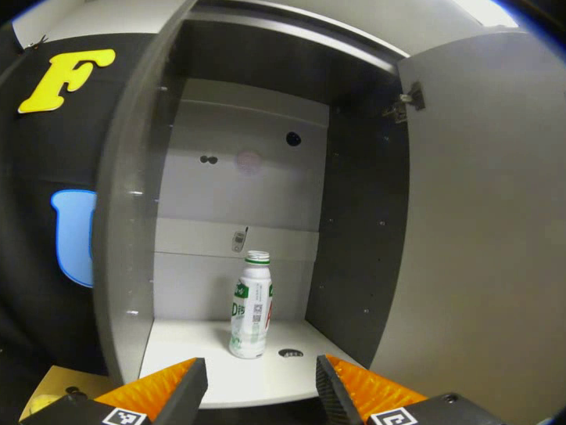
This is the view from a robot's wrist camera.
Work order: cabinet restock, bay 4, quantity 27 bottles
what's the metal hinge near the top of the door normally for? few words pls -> Letting the door swing open and shut
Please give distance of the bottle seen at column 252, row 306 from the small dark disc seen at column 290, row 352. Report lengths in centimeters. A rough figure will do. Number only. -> 14
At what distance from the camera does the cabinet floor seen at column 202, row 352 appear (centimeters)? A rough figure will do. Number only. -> 34
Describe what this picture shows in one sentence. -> A gripper with orange-and-black fingers faces an open grey cabinet holding a single white and green bottle, with a yellow letter F and a blue letter shape on a black surface to the left.
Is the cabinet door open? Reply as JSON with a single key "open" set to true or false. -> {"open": true}
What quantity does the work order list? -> The work order lists 27 bottles.
